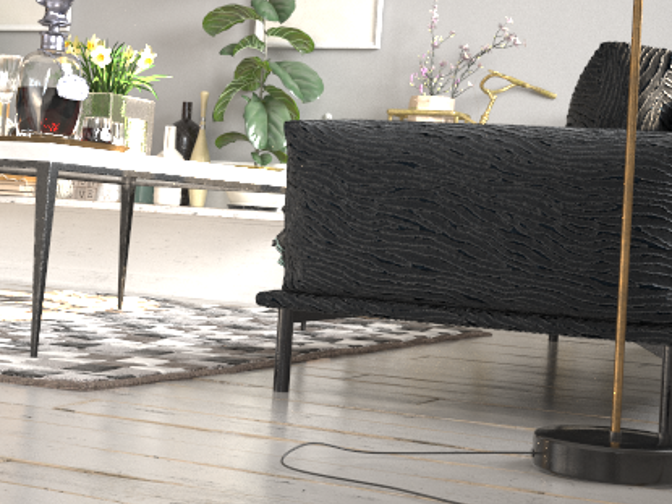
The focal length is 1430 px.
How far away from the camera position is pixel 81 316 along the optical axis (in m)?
4.53

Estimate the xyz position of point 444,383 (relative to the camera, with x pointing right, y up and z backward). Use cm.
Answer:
(26, -31, -349)

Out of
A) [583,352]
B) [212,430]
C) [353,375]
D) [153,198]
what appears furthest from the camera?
[153,198]

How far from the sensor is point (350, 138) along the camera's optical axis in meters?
2.96

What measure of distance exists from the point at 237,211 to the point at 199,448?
11.7ft

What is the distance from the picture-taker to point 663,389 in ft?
9.06

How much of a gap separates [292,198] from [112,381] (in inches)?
20.9

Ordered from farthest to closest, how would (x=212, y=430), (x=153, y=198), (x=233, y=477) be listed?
1. (x=153, y=198)
2. (x=212, y=430)
3. (x=233, y=477)

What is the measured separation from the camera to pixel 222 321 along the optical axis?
15.6ft

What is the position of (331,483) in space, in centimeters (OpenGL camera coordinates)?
(-1, -33, -207)

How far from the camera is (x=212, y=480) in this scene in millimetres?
2032

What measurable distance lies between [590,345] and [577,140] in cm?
224

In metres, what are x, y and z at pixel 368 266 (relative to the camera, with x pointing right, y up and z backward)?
(0.07, -0.03, -2.94)

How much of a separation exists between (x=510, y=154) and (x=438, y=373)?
101 cm

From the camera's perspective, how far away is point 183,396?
9.57 feet

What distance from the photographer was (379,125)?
2983 mm

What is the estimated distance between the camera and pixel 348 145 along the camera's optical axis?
2.95m

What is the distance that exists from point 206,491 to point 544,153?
3.80ft

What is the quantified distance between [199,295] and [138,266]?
352 mm

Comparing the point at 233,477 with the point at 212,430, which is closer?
the point at 233,477

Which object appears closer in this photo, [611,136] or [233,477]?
[233,477]

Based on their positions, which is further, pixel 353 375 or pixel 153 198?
pixel 153 198

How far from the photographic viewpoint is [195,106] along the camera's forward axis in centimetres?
626
